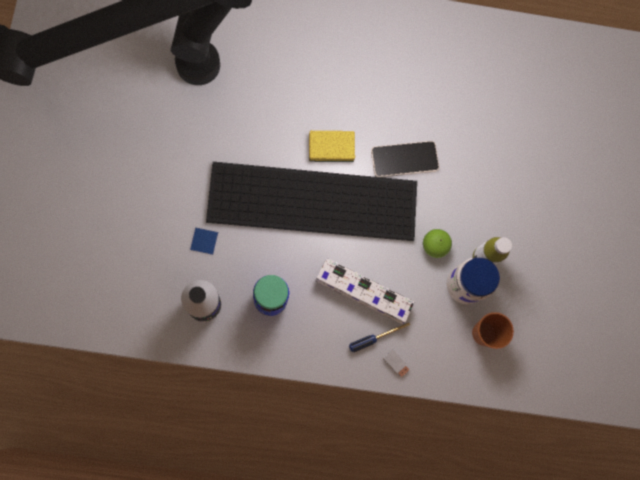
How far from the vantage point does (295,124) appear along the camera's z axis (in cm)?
158.2

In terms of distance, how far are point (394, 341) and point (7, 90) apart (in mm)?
964

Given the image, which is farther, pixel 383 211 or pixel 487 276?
pixel 383 211

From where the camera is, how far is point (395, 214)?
1.540 metres

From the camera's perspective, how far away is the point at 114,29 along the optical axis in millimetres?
1274

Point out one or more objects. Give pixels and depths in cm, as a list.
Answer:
- jar (473, 280): 142.5 cm
- bottle (494, 249): 143.6 cm

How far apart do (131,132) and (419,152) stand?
612 millimetres

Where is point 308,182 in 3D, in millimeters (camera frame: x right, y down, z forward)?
(-24, -120, 1543)

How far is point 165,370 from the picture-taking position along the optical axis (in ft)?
6.920

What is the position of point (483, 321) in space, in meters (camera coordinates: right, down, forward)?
(0.334, 0.167, 1.506)

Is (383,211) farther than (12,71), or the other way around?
(383,211)

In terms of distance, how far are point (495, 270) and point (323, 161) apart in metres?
0.425

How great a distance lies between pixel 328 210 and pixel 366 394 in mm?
798

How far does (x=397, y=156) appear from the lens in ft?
5.169

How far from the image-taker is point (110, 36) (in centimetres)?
128.8

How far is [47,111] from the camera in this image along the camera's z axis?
1547mm

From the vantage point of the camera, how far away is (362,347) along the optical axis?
1480 millimetres

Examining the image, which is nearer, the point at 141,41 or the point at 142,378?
the point at 141,41
